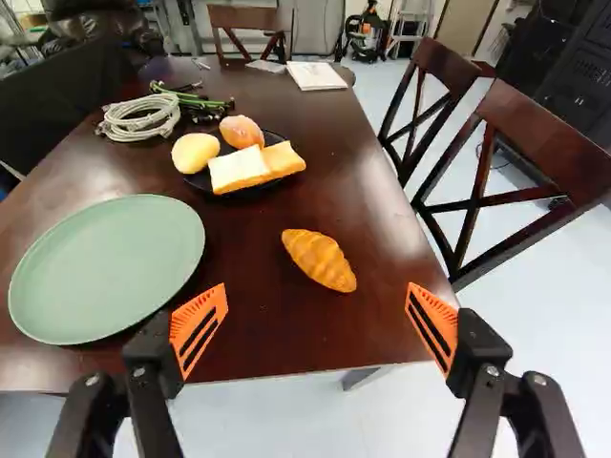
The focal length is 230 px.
the glossy table near (248, 333) distance from viewpoint	11.5 inches
point-to-point distance the spot at pixel (301, 48)–the glossy table near (248, 333)	72.9 inches
sensor-to-spot at pixel (417, 15) distance	132.9 inches
